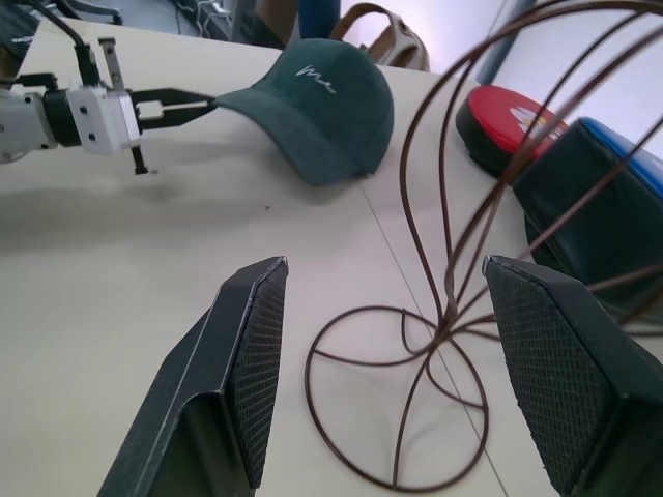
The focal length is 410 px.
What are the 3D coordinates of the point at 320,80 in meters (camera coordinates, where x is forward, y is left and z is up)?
(0.466, 0.008, 0.194)

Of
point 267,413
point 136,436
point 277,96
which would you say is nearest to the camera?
point 136,436

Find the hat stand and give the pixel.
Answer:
(454, 300)

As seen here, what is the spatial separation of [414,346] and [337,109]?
276 mm

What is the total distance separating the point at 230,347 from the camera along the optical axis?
0.064 metres

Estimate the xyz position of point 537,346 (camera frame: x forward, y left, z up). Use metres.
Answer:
(0.077, -0.039, -0.018)

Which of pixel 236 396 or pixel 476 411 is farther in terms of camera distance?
pixel 476 411

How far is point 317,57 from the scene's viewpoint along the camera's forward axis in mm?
475

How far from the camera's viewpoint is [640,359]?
6.1 centimetres

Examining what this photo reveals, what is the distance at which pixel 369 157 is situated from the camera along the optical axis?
499 millimetres

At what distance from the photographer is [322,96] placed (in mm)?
465

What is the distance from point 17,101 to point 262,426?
1.120 feet

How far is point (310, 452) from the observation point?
0.277 meters

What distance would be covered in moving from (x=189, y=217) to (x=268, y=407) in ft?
1.131

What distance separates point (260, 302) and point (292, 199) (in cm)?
39.4

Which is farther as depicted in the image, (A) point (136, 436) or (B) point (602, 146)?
(B) point (602, 146)

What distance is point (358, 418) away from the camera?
0.303 metres

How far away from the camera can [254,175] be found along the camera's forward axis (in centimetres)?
47.4
